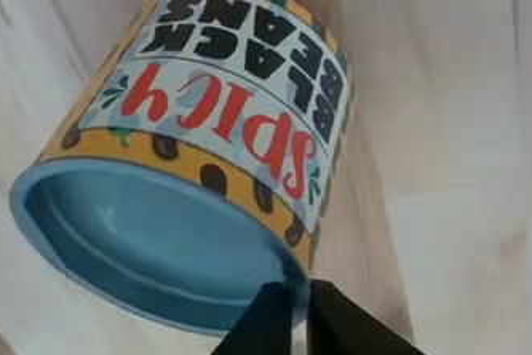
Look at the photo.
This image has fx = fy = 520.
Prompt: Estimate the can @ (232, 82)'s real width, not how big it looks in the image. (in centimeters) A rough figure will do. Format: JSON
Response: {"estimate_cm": 6}

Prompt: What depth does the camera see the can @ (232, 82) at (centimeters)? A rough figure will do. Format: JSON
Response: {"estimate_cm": 10}

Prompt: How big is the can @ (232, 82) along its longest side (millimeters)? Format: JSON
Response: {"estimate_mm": 80}

